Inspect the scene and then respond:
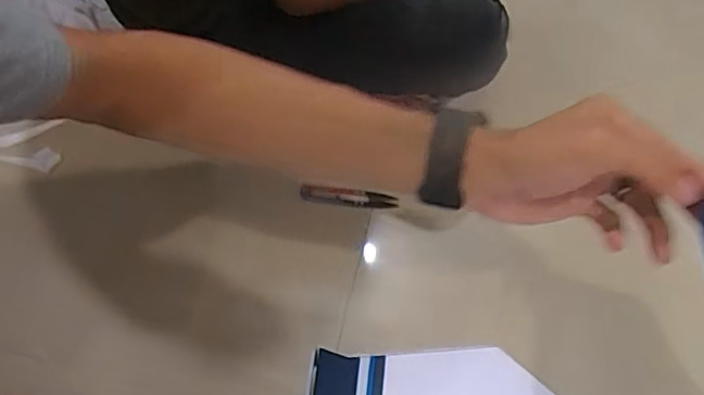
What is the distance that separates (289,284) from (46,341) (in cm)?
25.6

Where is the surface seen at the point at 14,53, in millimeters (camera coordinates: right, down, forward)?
(-178, -76, 326)

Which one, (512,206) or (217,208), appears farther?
(217,208)

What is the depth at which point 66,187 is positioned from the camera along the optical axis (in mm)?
761

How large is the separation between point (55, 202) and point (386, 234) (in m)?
0.399

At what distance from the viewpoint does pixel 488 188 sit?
0.376 meters

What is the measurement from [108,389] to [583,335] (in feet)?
1.640

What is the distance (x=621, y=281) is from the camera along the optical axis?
2.165 ft

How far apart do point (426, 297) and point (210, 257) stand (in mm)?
253

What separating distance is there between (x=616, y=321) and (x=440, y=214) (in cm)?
22.8

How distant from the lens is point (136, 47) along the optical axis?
398 millimetres

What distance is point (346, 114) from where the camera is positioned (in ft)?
1.283

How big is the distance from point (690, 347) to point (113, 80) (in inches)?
23.37

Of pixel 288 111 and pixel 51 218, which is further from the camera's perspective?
pixel 51 218

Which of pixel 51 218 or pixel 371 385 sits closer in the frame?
pixel 371 385

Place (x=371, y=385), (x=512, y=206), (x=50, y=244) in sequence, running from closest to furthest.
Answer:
(x=512, y=206), (x=371, y=385), (x=50, y=244)

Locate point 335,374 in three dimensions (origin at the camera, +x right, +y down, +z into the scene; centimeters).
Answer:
(-1.7, 18.1, 62.9)

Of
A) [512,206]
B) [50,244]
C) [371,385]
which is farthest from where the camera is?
[50,244]

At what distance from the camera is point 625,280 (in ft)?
2.158

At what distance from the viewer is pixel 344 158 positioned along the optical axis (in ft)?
1.301

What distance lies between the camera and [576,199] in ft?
1.315

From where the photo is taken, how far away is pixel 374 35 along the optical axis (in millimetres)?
761

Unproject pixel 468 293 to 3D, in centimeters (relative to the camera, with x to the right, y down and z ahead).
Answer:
(13.5, 11.1, 71.6)
